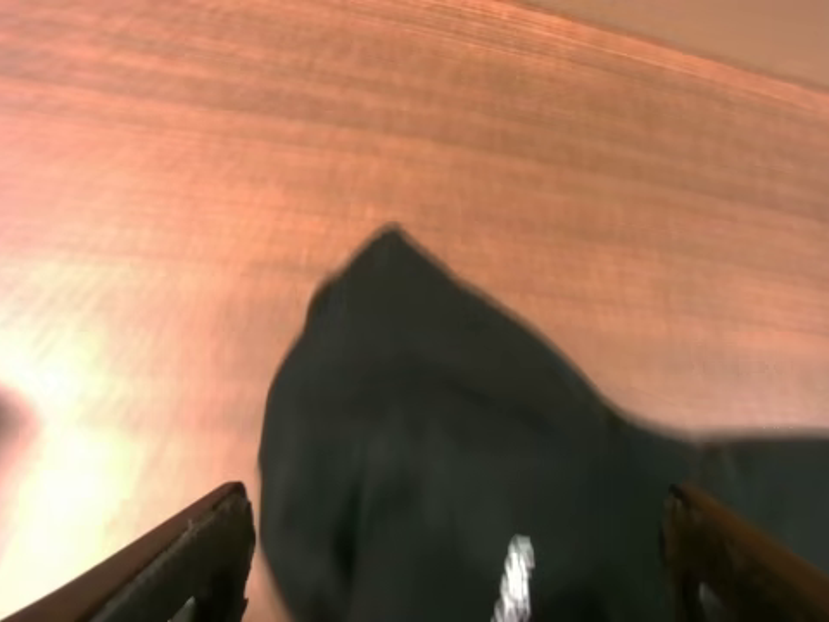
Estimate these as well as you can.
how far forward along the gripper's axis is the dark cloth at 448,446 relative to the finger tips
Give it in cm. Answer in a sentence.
The dark cloth at 448,446 is 11.0 cm ahead.
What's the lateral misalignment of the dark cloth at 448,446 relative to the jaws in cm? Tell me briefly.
0.5 cm to the left or so.
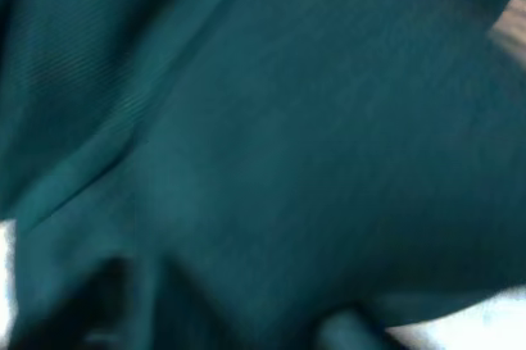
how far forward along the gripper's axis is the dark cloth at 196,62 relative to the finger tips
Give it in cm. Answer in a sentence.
The dark cloth is 5.5 cm ahead.
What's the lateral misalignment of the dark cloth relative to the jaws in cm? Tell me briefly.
0.5 cm to the left or so.
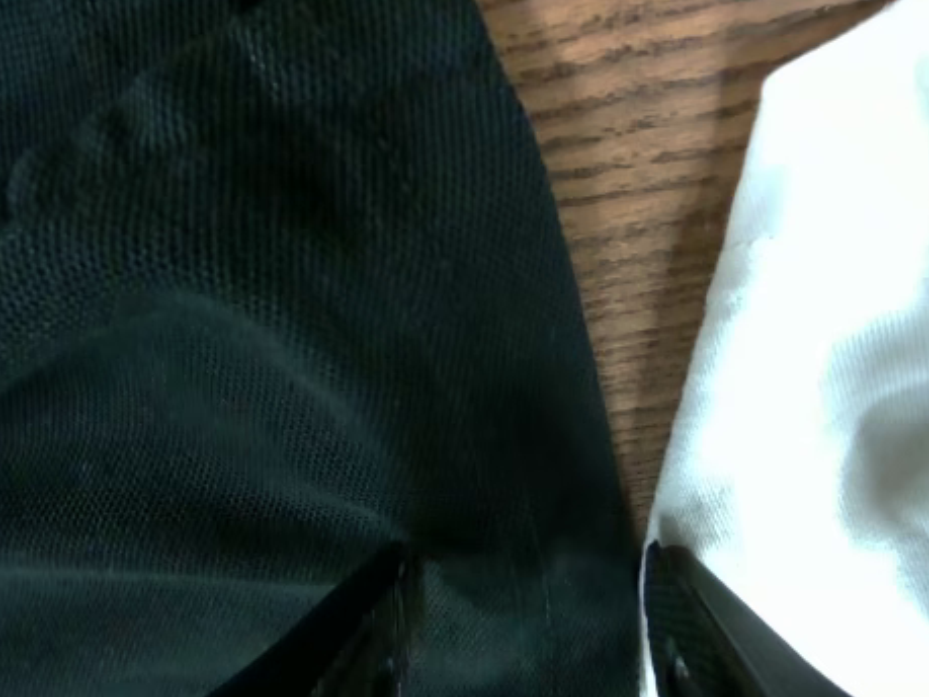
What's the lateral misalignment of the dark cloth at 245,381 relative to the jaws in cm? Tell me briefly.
3.6 cm to the left or so.
